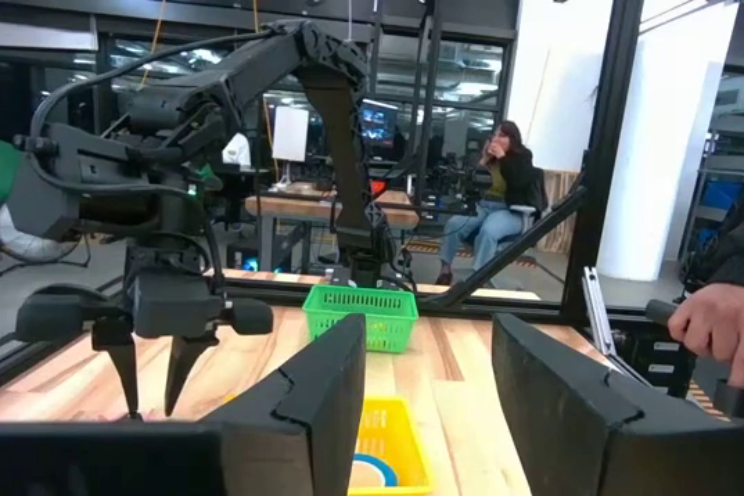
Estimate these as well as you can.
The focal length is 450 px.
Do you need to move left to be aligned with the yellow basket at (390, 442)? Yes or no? yes
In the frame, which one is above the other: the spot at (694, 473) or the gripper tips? the gripper tips
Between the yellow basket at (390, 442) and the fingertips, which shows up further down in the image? the yellow basket at (390, 442)
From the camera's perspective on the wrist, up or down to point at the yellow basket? down
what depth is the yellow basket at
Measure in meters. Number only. 0.385
